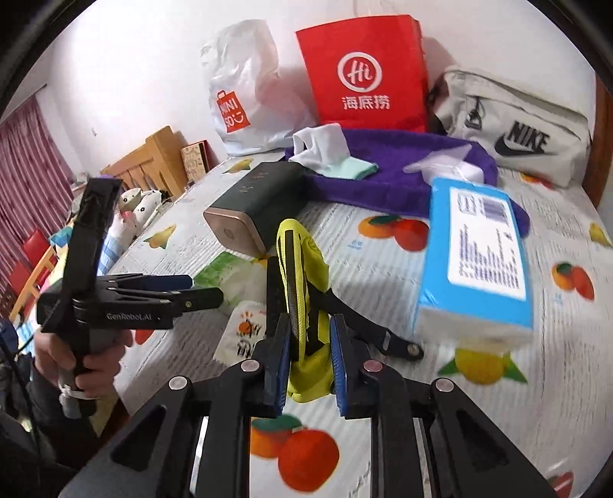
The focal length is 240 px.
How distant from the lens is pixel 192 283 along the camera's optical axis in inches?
10.12

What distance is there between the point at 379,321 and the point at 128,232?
1.16m

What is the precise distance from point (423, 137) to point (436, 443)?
0.45 metres

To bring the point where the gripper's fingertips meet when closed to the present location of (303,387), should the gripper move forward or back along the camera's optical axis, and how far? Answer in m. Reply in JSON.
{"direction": "back", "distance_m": 0.025}

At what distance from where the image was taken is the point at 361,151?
15.86 inches

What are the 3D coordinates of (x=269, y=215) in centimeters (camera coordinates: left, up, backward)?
(4.7, 5.1, -26.0)

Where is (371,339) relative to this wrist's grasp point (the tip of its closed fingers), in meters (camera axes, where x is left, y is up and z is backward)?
(-0.040, -0.018, -0.025)

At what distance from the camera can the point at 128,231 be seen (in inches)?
33.95

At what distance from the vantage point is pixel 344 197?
0.29m

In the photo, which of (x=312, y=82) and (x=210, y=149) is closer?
(x=312, y=82)

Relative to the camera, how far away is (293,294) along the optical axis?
11.2 centimetres

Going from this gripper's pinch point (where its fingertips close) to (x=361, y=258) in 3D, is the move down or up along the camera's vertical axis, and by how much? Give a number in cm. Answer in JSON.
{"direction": "up", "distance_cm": 3.8}

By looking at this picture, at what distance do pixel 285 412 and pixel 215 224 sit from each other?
0.721 ft

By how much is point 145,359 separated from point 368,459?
0.822 ft

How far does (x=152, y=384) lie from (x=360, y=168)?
39.4 cm

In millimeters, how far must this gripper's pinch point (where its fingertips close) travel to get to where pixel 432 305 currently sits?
74

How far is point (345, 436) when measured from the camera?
0.13 meters

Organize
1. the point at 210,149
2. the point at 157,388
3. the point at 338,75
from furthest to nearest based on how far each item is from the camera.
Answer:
the point at 210,149 > the point at 338,75 > the point at 157,388

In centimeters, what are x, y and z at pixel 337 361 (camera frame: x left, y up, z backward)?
(-1.0, -3.8, -8.3)

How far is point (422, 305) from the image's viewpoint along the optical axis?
0.13 m

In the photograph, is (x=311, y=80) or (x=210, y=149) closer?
(x=311, y=80)

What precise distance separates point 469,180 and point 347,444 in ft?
0.97

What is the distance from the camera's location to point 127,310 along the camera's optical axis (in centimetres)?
12.0

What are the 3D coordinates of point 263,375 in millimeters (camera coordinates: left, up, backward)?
(17, -41, -76)

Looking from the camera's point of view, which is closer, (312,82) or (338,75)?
(338,75)

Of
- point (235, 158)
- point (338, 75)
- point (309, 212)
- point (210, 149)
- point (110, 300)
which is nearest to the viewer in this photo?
point (110, 300)

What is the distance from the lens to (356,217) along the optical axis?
28.4 centimetres
